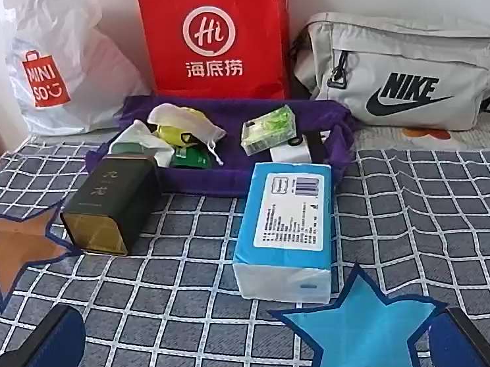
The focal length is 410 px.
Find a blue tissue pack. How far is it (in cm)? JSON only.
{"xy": [284, 248], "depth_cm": 36.7}
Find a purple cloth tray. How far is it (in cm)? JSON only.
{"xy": [229, 179], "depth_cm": 50.0}
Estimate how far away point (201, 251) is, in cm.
44.6
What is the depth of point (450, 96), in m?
0.588
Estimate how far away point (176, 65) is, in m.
0.648
